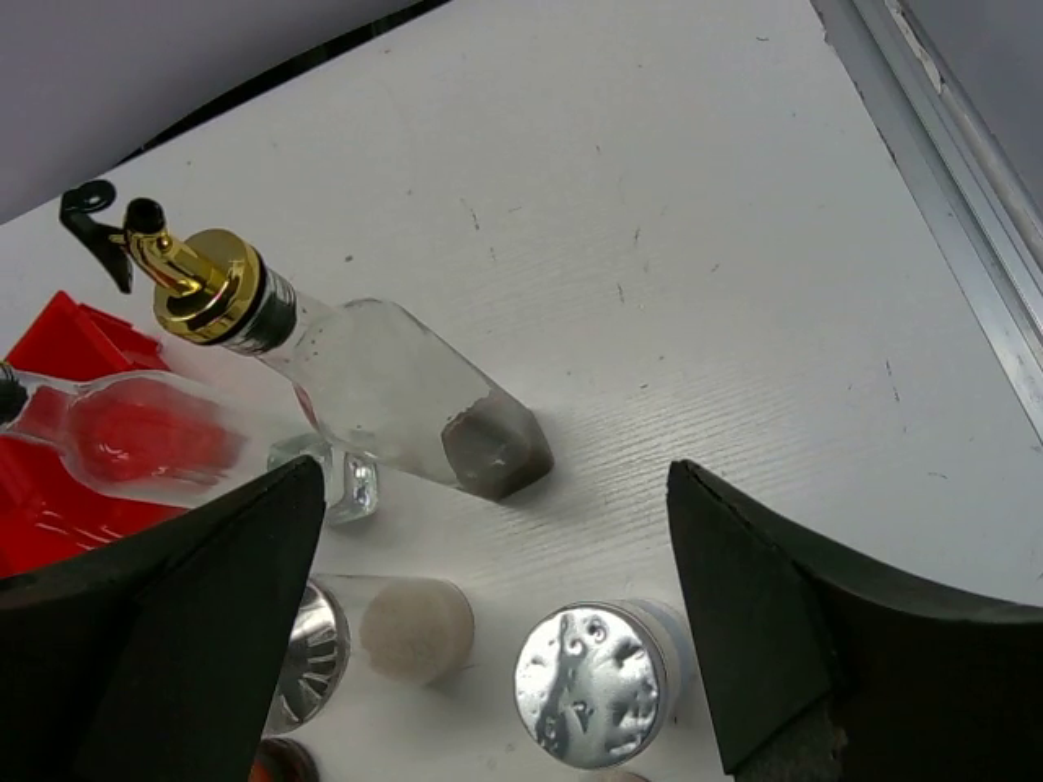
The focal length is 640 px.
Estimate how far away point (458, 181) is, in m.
0.504
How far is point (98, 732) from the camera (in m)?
0.071
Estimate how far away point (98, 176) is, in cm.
65.9
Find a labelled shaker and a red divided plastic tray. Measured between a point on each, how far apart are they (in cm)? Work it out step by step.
Labelled shaker: at (367, 631), depth: about 29.5 cm
Red divided plastic tray: at (56, 520), depth: about 45.7 cm
Offset in the image plane: about 26.7 cm
Depth offset = 45.7 - 29.5 = 16.2 cm
Total distance = sqrt(offset in the image plane^2 + depth offset^2) = sqrt(26.7^2 + 16.2^2) = 31.2 cm
